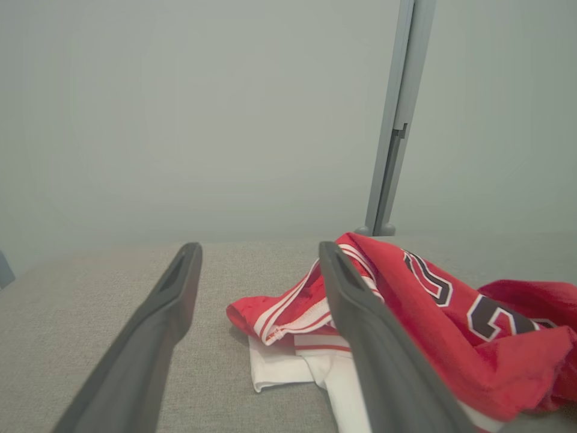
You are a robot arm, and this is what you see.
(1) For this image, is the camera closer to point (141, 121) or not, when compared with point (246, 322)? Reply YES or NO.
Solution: NO.
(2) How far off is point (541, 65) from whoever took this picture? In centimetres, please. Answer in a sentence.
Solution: Point (541, 65) sits about 70.8 cm away.
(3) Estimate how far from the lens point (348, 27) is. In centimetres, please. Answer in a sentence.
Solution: That's 61.9 cm.
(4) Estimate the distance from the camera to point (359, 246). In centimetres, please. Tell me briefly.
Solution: 28.3 cm from the camera.
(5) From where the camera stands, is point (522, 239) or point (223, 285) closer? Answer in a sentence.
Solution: Point (223, 285) sits closer.
